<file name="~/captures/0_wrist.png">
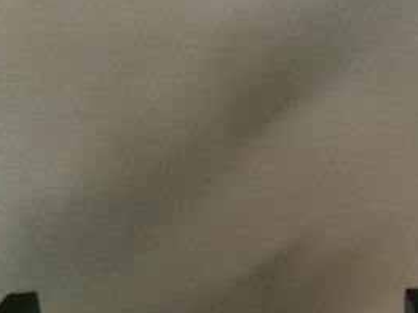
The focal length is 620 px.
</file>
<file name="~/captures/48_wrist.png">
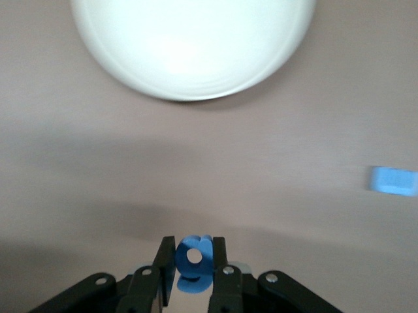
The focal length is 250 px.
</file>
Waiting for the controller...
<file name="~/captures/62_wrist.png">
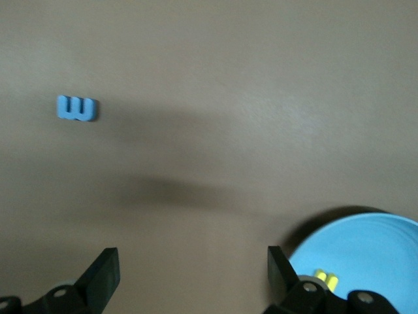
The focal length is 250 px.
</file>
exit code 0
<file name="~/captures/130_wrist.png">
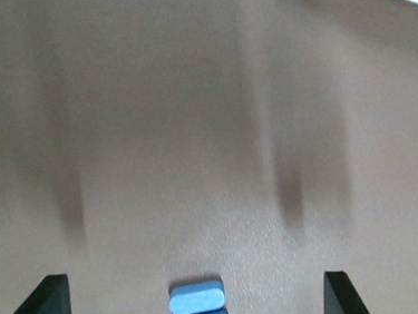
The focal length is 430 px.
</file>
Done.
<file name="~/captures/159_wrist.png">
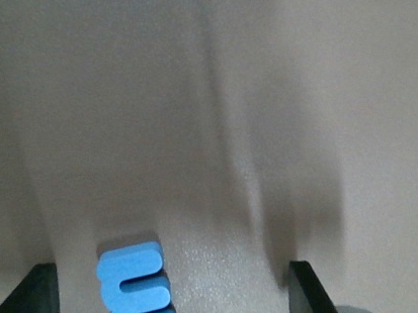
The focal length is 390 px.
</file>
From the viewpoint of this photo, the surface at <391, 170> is 15.6 cm away.
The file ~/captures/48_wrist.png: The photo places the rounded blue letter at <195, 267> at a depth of 14.5 cm.
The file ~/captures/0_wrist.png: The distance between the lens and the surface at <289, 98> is 22.2 cm.
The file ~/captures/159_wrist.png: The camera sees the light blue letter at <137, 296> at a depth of 14.4 cm.
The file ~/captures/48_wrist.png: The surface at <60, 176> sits 24.1 cm from the camera.
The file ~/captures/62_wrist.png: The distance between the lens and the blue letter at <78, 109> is 26.2 cm.
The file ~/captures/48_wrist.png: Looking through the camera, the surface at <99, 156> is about 24.1 cm away.
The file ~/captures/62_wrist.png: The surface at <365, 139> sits 27.2 cm from the camera.
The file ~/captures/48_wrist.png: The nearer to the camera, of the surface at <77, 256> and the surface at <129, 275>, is the surface at <129, 275>.
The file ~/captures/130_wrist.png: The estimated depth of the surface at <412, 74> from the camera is 18.0 cm.
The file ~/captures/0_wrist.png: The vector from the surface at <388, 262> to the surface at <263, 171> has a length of 6.0 cm.
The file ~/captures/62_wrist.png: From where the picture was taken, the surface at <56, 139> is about 27.4 cm away.
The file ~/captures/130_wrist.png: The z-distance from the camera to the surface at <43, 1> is 17.1 cm.
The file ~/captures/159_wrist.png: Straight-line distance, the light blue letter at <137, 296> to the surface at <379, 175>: 10.3 cm.
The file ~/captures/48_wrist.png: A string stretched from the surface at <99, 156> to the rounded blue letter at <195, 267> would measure 15.1 cm.
